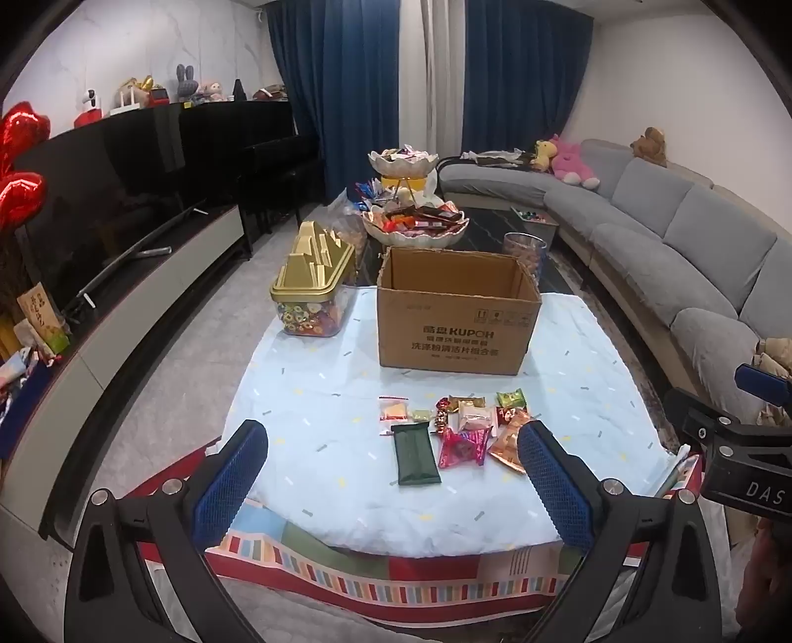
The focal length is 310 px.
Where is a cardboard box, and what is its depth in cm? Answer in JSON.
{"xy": [452, 311], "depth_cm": 41.3}
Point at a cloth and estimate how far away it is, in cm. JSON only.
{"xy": [328, 476], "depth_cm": 35.9}
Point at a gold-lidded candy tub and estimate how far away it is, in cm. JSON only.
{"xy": [312, 291], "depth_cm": 50.8}
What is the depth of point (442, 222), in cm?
72.0
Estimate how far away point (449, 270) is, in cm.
53.1
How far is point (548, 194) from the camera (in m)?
1.730
